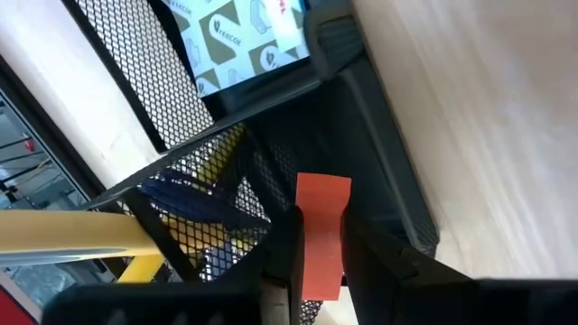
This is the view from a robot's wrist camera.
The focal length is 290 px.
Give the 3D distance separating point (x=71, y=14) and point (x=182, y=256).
4.7 inches
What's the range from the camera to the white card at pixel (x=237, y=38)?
5.9 inches
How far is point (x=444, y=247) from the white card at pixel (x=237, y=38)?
6.2 inches
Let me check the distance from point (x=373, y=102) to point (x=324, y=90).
1.1 inches
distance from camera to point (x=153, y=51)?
6.3 inches
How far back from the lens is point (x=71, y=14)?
5.1 inches
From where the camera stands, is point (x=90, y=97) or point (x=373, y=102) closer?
point (x=373, y=102)
